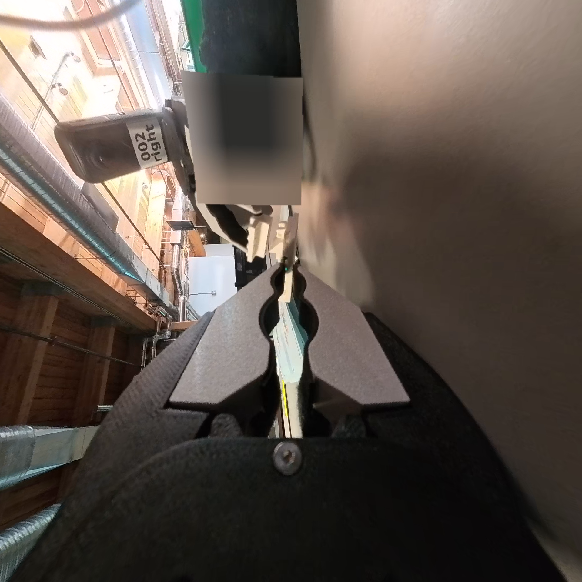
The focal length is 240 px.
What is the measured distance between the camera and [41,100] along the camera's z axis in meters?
2.576

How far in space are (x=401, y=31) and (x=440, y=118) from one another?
38 millimetres

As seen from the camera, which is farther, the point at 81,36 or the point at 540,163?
the point at 81,36

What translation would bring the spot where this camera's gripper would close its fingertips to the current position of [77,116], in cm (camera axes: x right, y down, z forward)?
(-341.4, -277.3, 375.1)

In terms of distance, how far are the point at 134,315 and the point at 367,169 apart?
4.945 meters

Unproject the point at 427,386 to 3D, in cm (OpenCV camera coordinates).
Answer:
(3.9, 2.7, 6.9)

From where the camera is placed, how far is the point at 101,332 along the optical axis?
392.7 cm

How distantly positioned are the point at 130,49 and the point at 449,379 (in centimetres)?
679.7

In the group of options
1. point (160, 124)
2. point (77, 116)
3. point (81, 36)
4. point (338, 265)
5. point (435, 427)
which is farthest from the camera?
point (81, 36)

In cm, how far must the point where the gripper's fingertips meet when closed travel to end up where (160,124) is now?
20.3

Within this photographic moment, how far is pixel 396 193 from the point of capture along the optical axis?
0.275 feet

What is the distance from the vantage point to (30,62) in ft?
8.828

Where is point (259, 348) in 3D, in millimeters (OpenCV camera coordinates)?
(-10, 19, 80)

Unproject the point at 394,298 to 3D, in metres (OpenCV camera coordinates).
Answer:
(0.038, 0.003, 0.090)

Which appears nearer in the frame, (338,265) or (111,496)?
(111,496)

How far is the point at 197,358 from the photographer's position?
76mm

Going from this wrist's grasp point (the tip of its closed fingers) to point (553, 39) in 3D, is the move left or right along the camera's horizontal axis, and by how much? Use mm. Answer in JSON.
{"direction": "right", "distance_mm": 42}

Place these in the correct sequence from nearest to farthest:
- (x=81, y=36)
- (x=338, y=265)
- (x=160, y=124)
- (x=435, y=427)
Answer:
1. (x=435, y=427)
2. (x=338, y=265)
3. (x=160, y=124)
4. (x=81, y=36)

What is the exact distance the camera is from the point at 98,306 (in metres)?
3.583

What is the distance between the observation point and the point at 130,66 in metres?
4.579

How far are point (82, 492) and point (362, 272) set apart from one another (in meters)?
0.111

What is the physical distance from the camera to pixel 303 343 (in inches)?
8.55

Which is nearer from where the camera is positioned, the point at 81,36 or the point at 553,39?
the point at 553,39

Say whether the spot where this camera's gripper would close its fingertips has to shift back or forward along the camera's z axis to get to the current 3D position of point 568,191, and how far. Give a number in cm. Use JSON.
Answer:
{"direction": "back", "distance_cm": 11.3}

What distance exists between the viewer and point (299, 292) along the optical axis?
128 millimetres

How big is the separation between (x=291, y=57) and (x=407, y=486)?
27.2 centimetres

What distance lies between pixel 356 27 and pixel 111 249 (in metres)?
3.901
